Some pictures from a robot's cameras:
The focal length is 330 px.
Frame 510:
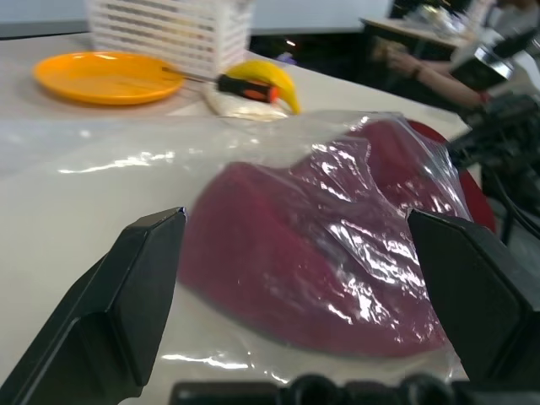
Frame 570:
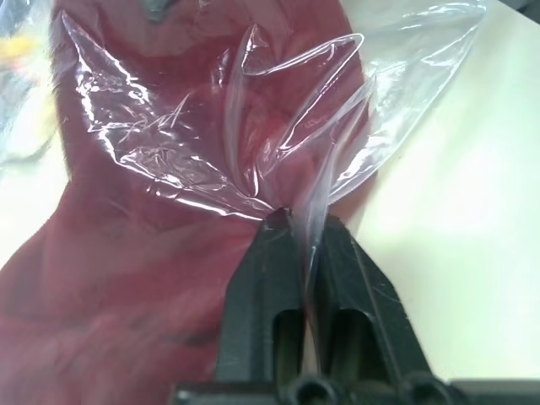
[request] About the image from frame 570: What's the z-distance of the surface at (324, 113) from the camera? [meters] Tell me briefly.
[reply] 0.11 m, roughly.
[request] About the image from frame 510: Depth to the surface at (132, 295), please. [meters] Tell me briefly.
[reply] It's 0.07 m away.
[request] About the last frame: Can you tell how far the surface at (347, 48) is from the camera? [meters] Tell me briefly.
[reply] 0.12 m.
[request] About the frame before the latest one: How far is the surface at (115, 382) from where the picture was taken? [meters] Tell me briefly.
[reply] Somewhere near 0.07 m.
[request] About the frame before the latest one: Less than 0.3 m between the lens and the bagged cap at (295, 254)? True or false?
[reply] true
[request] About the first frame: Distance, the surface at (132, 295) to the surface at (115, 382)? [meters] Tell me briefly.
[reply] About 0.02 m, straight-line.
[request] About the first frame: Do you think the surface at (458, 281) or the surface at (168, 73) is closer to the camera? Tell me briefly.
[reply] That's the surface at (458, 281).
